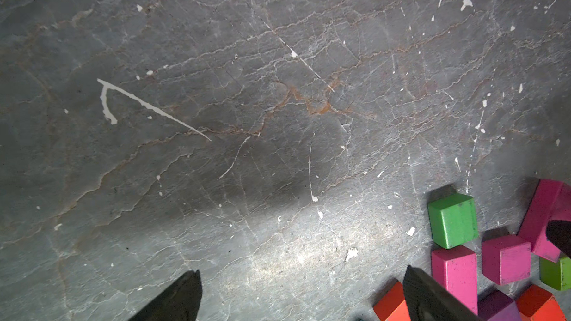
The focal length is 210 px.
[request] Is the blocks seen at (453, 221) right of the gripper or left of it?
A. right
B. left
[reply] A
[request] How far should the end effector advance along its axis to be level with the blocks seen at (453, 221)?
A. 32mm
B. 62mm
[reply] B
